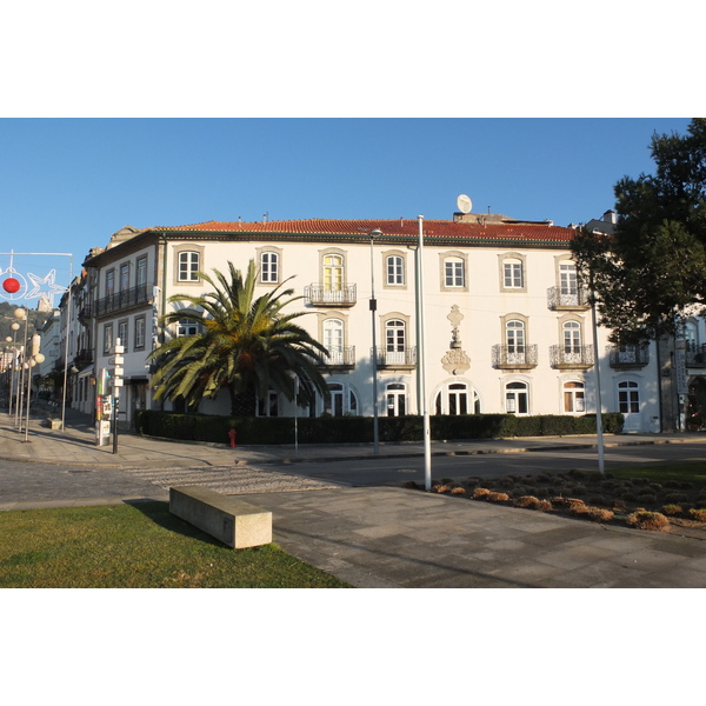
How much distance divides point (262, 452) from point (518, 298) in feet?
59.4

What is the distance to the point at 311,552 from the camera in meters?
7.47

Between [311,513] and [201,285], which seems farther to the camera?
[201,285]

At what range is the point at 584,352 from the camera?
112 ft

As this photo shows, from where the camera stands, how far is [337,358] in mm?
31781

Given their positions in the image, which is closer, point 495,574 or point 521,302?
point 495,574

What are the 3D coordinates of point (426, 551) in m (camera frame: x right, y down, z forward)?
(0.91, 2.46, 7.37)

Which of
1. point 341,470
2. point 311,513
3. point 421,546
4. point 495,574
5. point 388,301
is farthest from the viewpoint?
point 388,301

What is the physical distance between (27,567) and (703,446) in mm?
27562

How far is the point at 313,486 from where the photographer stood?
47.1 ft

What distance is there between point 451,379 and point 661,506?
74.8 ft

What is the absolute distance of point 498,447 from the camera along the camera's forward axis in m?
26.1

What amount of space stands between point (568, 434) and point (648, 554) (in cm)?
2693

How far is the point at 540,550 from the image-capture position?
289 inches

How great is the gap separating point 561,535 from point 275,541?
12.8ft

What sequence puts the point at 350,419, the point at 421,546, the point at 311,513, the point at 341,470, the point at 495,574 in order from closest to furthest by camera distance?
the point at 495,574 → the point at 421,546 → the point at 311,513 → the point at 341,470 → the point at 350,419

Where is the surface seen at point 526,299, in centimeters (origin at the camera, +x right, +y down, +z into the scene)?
(996, -307, 3403)

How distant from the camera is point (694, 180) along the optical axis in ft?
37.3

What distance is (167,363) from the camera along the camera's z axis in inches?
1031

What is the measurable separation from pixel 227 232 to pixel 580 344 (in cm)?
2088

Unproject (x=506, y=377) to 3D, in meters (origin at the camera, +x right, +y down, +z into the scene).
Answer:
(8.64, 1.36, 33.38)

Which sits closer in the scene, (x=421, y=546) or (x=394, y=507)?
(x=421, y=546)

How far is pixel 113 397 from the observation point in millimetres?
23812
